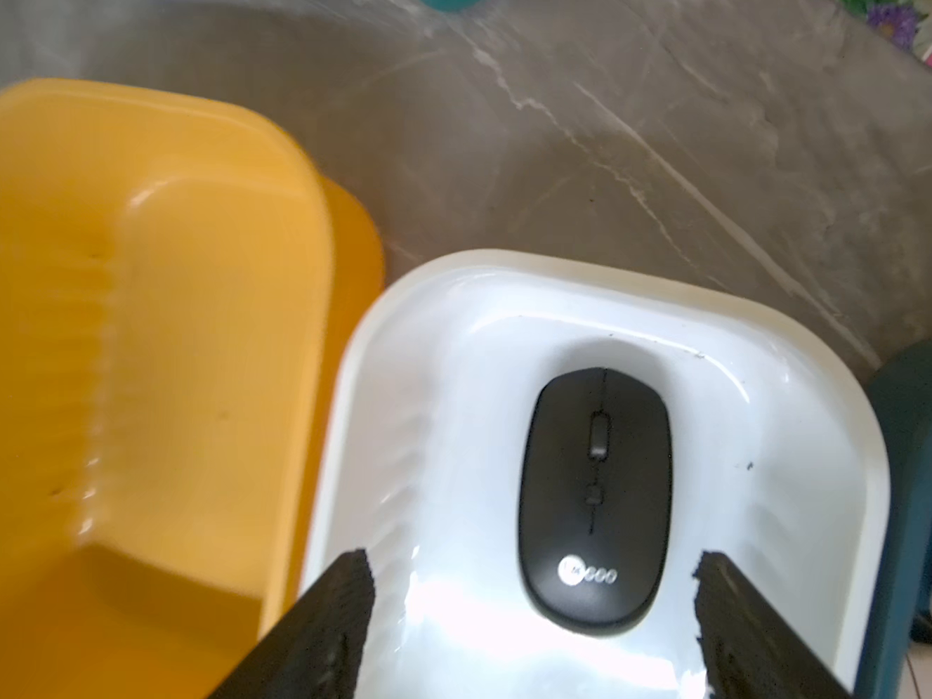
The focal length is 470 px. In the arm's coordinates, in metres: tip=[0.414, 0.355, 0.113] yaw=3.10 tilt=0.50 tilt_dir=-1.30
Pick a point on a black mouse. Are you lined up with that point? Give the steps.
Black mouse: pixel (594, 506)
Where the gripper would land: (551, 465)
Offset right in the picture ≈ 0.015 m
Offset up in the picture ≈ -0.011 m
Picture right, in the arm's axes = (cos(yaw), sin(yaw)) = (cos(3.10), sin(3.10)) = (-0.999, 0.042)
Picture up, in the arm's axes = (-sin(yaw), cos(yaw)) = (-0.042, -0.999)
Move = offset right × picture right + offset up × picture up = 0.015 × (-0.999, 0.042) + (-0.011) × (-0.042, -0.999) = (-0.015, 0.012) m
Goal = tip + move = (0.414, 0.355) + (-0.015, 0.012) = (0.399, 0.367) m
Distance to move = √((-0.015)² + 0.012²) = 0.019 m
Lined up (within 0.02 m)? 0.019 < 0.02, so yes
